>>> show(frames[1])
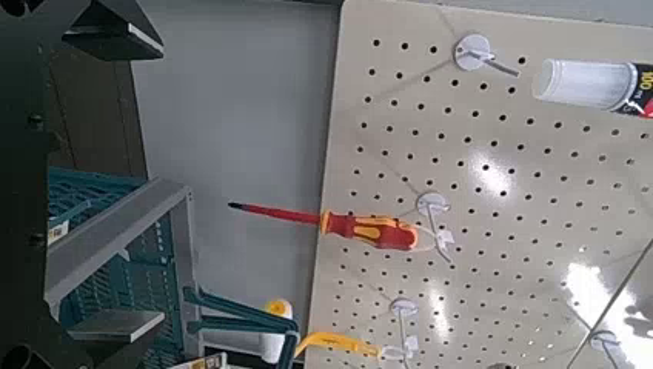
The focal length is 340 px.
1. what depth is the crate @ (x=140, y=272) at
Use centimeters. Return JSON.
{"result_cm": 34.1}
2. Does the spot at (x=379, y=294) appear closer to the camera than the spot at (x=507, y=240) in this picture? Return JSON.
{"result": false}
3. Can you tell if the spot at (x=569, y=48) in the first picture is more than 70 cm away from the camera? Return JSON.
{"result": false}
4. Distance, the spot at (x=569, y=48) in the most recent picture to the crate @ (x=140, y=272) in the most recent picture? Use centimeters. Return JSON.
{"result_cm": 47.9}
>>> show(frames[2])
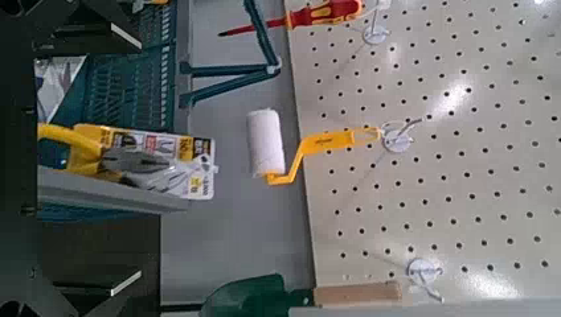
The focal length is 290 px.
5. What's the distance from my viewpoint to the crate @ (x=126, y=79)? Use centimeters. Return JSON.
{"result_cm": 36.0}
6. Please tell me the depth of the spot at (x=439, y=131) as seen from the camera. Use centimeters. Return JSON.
{"result_cm": 39.1}
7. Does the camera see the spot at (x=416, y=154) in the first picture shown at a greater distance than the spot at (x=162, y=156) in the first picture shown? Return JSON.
{"result": false}
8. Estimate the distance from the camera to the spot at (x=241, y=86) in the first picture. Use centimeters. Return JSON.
{"result_cm": 40.7}
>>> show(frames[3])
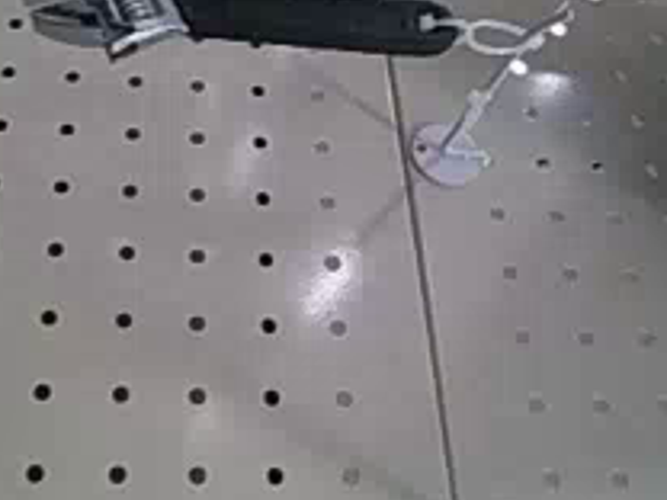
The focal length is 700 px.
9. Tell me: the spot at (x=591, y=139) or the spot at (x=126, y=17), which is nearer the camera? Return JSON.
{"result": "spot at (x=126, y=17)"}
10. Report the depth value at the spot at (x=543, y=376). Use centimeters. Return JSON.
{"result_cm": 31.1}
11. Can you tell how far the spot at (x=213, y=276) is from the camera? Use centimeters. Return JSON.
{"result_cm": 28.2}
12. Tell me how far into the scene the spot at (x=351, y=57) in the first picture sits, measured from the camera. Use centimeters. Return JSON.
{"result_cm": 34.9}
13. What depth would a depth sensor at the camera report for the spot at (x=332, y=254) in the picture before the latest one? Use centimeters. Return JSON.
{"result_cm": 38.8}
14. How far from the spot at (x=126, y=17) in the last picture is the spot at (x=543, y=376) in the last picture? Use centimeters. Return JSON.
{"result_cm": 22.0}
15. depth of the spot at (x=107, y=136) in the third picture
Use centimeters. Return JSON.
{"result_cm": 29.3}
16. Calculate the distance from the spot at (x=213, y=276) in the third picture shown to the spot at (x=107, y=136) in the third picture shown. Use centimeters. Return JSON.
{"result_cm": 8.0}
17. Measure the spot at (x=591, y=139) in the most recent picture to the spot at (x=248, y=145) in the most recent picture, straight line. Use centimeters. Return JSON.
{"result_cm": 17.6}
